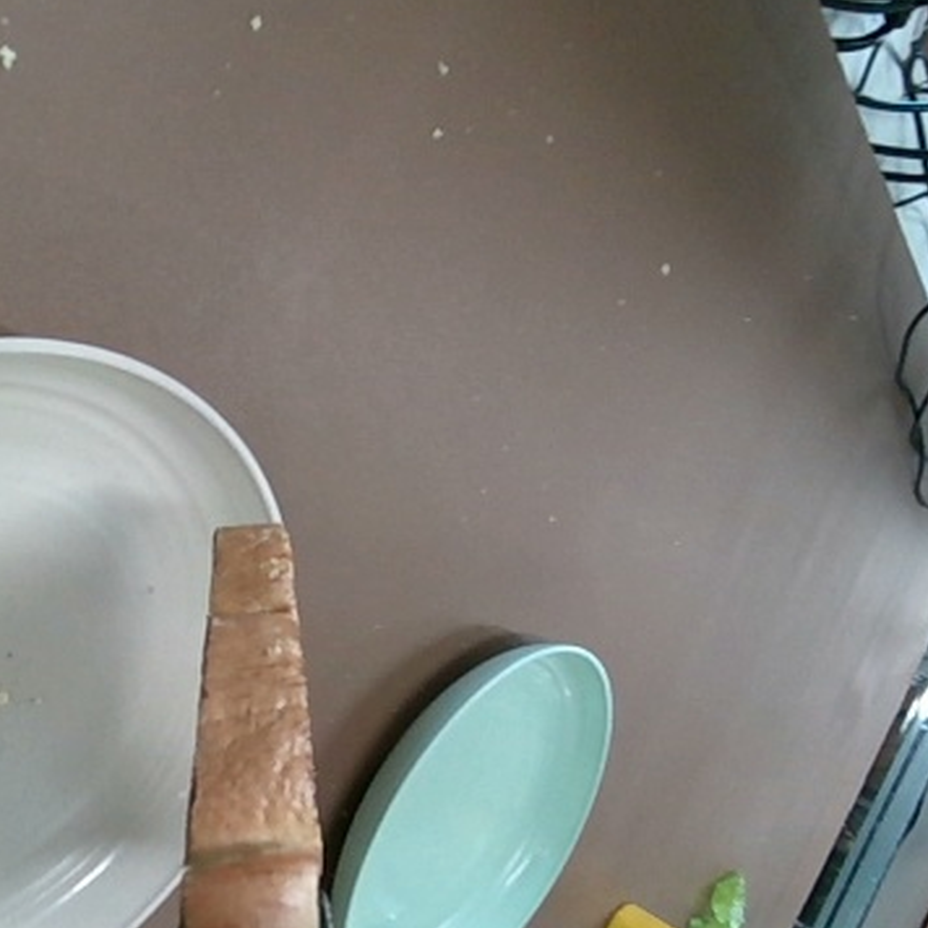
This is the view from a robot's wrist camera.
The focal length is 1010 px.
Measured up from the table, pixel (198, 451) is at 2 cm.
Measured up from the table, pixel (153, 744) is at 2 cm.
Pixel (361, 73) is 0 cm above the table.
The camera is 23 cm above the table.
